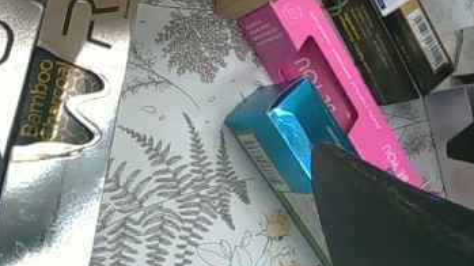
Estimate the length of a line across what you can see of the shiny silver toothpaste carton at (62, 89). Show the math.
Actual size ≈ 4.5 cm
Endpoints: (27, 83), (119, 100)
Apparent size = √((119 − 27)² + (100 − 83)²) = 94 px
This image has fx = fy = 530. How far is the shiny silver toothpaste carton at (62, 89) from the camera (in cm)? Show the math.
Distance from the camera = focal length × actual size ÷ apparent size = 530 × 4.5 ÷ 94 = 25.4 cm
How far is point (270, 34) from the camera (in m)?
0.335
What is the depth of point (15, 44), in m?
0.247
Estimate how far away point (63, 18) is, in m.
0.256
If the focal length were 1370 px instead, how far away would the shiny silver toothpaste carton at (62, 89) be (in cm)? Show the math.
Distance from the camera = focal length × actual size ÷ apparent size = 1370 × 4.5 ÷ 94 = 65.6 cm
